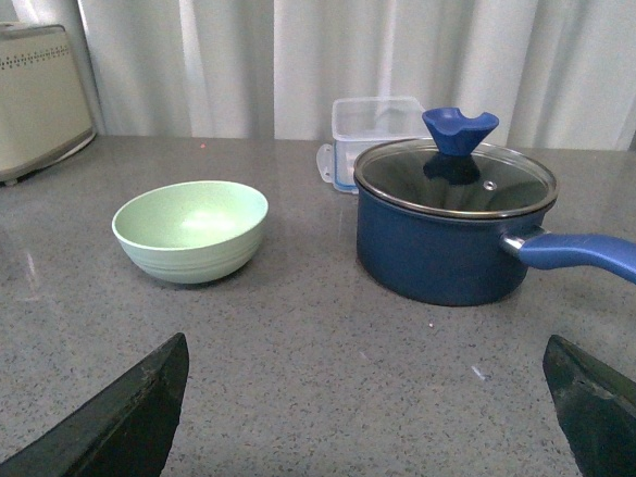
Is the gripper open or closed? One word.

Open

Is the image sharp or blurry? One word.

Sharp

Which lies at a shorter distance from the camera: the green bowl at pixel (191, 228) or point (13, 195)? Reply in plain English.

The green bowl at pixel (191, 228) is in front.

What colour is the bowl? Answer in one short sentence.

The bowl is pale green.

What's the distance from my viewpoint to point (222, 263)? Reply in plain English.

354 mm or so.

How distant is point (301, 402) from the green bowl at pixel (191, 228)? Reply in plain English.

My estimate is 229 mm.

